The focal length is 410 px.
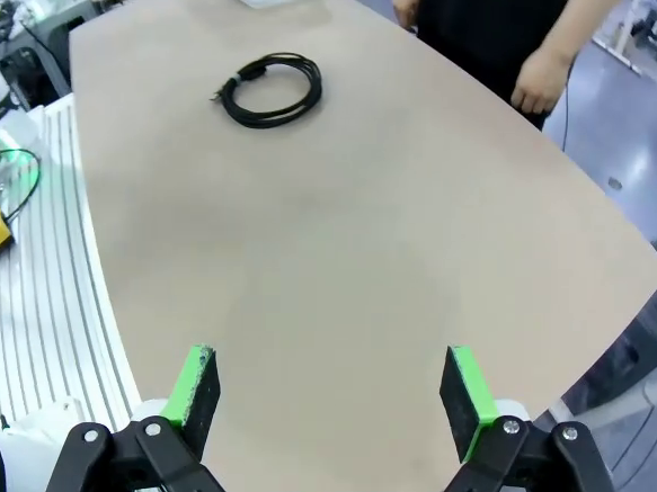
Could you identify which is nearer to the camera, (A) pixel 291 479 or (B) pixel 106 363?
(A) pixel 291 479

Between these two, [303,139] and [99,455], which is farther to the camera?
[303,139]

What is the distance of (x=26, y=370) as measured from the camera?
49.3 cm

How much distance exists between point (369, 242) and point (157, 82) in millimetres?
474

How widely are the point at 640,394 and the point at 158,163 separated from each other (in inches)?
43.53

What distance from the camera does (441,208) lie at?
1.474 feet

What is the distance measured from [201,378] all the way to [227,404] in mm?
252

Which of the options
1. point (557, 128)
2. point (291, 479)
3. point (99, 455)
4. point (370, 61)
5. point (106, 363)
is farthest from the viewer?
point (557, 128)

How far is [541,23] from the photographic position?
1.956ft

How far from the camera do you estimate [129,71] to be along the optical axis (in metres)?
0.648

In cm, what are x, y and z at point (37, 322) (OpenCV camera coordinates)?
(-47.7, 12.5, 53.9)

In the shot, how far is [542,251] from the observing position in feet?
1.363

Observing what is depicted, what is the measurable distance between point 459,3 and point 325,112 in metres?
0.424

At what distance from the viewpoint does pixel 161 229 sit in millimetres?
448

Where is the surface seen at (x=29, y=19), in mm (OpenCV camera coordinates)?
(-1360, -1049, 1280)

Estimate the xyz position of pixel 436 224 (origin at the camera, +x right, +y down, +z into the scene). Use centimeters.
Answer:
(12.0, -2.4, 43.9)

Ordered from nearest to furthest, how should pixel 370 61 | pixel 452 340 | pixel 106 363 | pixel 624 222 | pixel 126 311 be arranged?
1. pixel 452 340
2. pixel 126 311
3. pixel 624 222
4. pixel 106 363
5. pixel 370 61

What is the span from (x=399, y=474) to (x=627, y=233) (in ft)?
1.327

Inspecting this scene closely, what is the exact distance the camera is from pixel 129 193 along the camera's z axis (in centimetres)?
48.1

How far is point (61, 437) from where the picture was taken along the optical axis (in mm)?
424

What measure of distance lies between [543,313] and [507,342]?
0.183ft

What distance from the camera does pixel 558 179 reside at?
0.470 meters
